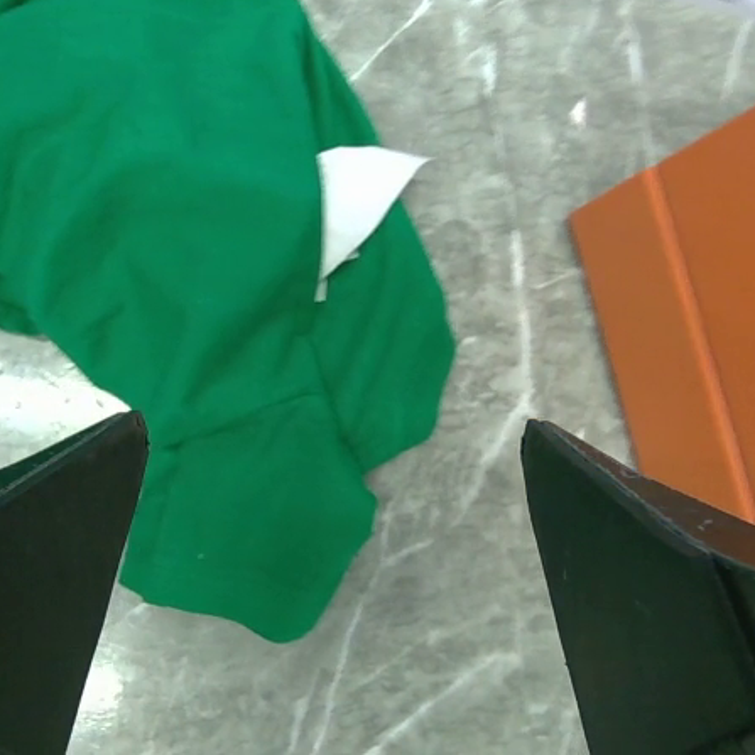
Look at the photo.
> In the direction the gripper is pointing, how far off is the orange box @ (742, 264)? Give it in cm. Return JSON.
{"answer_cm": 11.8}
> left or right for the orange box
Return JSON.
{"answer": "right"}
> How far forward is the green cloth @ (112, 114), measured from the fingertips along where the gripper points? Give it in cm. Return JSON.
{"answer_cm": 15.5}
